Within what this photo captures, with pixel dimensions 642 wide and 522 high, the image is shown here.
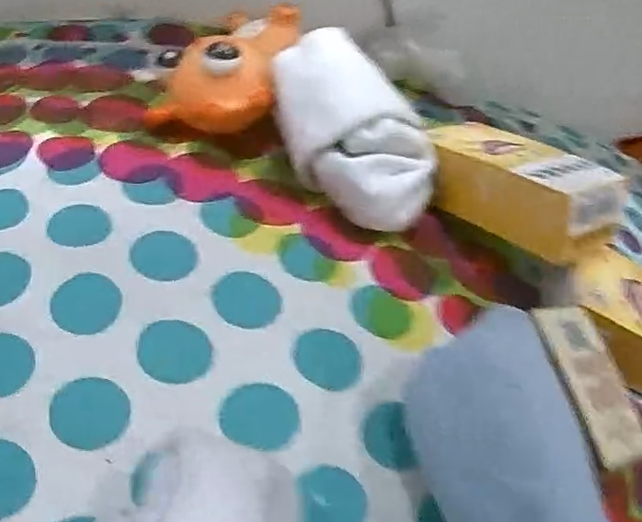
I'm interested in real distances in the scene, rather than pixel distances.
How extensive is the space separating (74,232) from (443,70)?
0.756 ft

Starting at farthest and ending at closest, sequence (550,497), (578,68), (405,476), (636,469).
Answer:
(578,68)
(636,469)
(405,476)
(550,497)

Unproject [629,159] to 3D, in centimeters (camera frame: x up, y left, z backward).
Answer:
(9.5, -24.3, -39.7)

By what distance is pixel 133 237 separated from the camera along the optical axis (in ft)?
0.65

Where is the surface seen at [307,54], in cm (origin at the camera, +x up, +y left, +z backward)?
(8.3, 0.2, -21.6)

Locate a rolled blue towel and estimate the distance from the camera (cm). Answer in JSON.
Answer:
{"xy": [504, 460], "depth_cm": 13.3}

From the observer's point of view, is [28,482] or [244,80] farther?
[244,80]

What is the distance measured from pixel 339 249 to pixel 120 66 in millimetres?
159

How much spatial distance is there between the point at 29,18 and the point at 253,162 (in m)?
0.20

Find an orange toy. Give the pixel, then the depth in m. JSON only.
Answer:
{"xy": [219, 83], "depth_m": 0.221}

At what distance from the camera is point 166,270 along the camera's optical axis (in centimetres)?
19.1

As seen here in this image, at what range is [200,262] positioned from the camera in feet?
0.65

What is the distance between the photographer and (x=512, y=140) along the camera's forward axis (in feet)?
0.80

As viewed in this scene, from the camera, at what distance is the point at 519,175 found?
204 millimetres

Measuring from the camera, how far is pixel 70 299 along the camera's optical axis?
0.17 m

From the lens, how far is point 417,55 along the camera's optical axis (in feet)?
1.03

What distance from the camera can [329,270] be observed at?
212 millimetres

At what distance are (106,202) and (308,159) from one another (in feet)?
0.26

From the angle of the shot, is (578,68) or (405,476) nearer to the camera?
(405,476)
